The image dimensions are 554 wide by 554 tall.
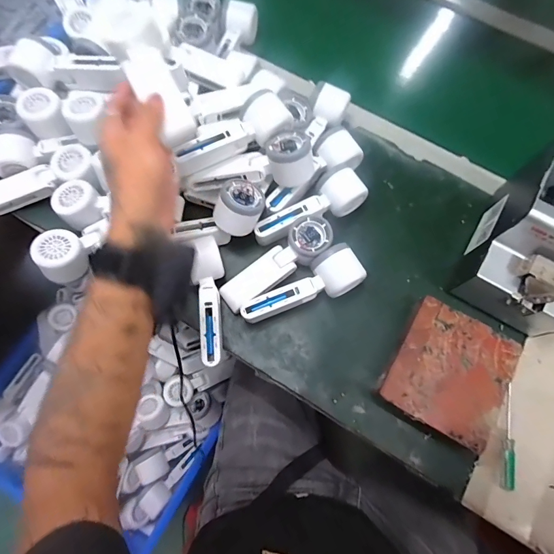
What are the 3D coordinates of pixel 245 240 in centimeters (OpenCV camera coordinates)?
(-4.4, -5.3, 52.6)

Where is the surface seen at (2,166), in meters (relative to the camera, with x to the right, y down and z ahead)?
(-0.379, -0.152, 0.507)

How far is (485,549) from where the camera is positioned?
0.63 m

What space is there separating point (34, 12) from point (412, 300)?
2.523ft

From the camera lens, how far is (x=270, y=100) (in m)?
0.48

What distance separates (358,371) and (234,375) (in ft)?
0.78

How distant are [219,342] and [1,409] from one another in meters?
0.59

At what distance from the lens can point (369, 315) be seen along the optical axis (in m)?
0.51

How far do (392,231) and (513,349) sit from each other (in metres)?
0.21

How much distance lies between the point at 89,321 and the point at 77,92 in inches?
14.75

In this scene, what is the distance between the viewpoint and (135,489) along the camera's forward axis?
0.73 m

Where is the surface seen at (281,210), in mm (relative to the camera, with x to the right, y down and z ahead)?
(6, -91, 498)

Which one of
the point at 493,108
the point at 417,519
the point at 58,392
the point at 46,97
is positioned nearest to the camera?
the point at 58,392

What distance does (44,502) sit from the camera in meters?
0.28

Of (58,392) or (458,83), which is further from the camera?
(458,83)

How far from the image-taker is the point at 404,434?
1.499ft

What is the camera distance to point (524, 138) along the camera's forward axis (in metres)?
0.82

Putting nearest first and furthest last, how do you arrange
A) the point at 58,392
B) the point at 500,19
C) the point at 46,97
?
the point at 58,392 → the point at 46,97 → the point at 500,19

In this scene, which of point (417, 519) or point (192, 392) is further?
point (192, 392)

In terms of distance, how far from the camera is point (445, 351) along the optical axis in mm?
446

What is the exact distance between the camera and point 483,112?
84.0 centimetres

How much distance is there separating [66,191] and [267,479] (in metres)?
0.49

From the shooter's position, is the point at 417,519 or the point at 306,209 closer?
the point at 306,209
